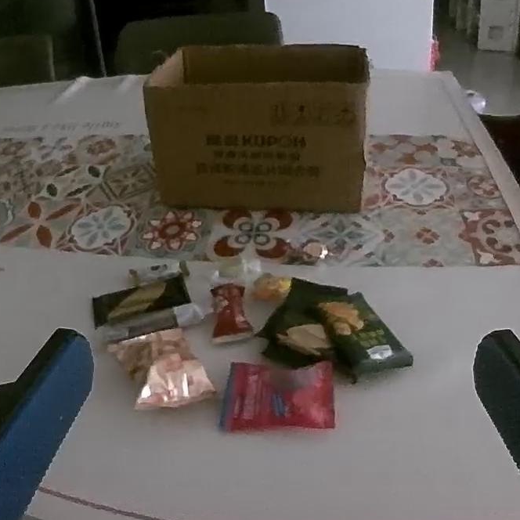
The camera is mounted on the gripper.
**Pulled directly away from the camera, would the snack packets at (229,315) lead the way ahead of the tile-patterned runner at (3,200)?**
no

**If the snack packets at (229,315) stays put and the tile-patterned runner at (3,200) is nudged so they touch, which way is the tile-patterned runner at (3,200) nudged, left or right, as the camera sees it?**
right

**If a detector's box for the snack packets at (229,315) landed squarely on the tile-patterned runner at (3,200), is the box displaced to the right or left of where it belongs?**
left

**Is the claim 'the snack packets at (229,315) is nearer the camera than the tile-patterned runner at (3,200)' true?**
yes

